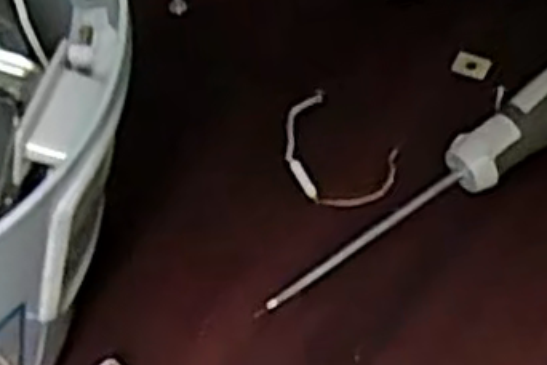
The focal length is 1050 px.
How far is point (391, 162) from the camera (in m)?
0.424
